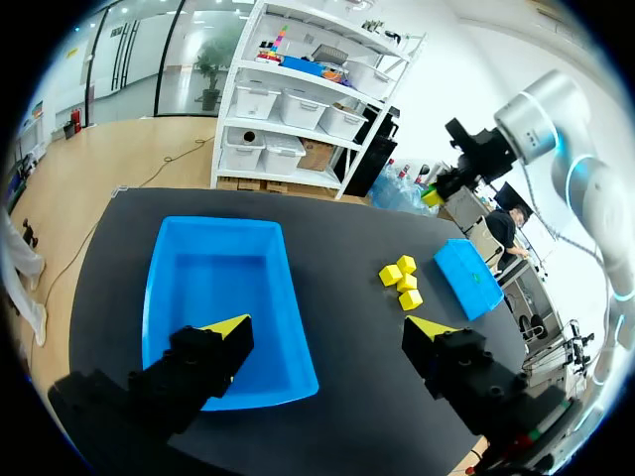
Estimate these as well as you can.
Between the point at x=206, y=99 and the point at x=240, y=133, the one lying at greater depth is the point at x=206, y=99.
Along the camera's viewing axis, the point at x=314, y=183 is 6 ft out.
Of the point at x=165, y=182 and the point at x=357, y=412, the one farther from the camera is the point at x=165, y=182.
Measured point to point, the point at x=334, y=111 and the point at x=165, y=182 are 5 ft apart.
Looking through the camera, the point at x=334, y=111 is about 4 ft away.
The distance separating the point at x=206, y=99 and the point at x=357, y=412 is roughly 10 ft.
